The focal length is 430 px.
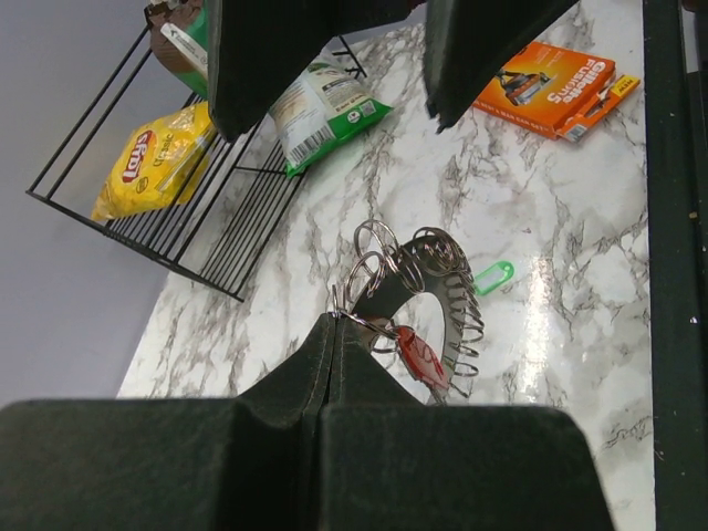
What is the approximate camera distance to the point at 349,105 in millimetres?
622

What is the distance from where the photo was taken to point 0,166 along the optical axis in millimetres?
560

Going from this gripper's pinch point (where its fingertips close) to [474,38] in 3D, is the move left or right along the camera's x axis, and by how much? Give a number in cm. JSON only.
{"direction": "right", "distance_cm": 3.3}

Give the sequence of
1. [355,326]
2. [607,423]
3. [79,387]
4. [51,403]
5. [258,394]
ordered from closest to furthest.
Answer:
[51,403]
[258,394]
[355,326]
[607,423]
[79,387]

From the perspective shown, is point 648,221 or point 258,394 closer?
point 258,394

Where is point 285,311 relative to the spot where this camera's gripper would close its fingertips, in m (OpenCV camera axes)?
(-0.089, 0.036, 0.433)

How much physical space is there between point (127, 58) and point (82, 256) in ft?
1.067

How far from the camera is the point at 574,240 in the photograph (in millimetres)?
430

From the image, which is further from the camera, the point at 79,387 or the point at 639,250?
the point at 79,387

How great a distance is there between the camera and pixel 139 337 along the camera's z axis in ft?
2.389

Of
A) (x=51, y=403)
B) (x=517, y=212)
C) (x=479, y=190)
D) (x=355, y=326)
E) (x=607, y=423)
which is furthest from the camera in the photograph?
(x=479, y=190)

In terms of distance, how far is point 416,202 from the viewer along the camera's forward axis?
551 millimetres

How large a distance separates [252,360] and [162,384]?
0.176m

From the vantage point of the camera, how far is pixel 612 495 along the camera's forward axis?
0.330m

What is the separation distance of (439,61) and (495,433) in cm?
8.5

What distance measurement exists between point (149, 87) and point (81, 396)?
0.508 m

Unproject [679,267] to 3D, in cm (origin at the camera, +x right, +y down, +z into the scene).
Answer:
(28.4, -0.3, 37.7)

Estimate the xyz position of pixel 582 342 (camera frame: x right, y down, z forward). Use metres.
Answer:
(0.203, 0.064, 0.387)

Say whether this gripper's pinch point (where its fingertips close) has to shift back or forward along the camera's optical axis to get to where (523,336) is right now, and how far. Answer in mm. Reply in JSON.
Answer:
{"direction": "forward", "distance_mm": 265}

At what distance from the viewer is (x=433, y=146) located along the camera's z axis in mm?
580

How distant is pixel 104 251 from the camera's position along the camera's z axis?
2.228 ft

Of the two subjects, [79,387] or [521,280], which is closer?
[521,280]

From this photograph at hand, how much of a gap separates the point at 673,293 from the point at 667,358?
0.193 feet

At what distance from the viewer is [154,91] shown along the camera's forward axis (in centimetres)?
72.9

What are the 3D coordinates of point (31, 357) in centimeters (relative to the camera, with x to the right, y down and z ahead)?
(-45.3, 12.1, 59.6)

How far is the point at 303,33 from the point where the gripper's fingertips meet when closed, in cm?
11.4

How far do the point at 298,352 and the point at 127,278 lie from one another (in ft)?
2.314
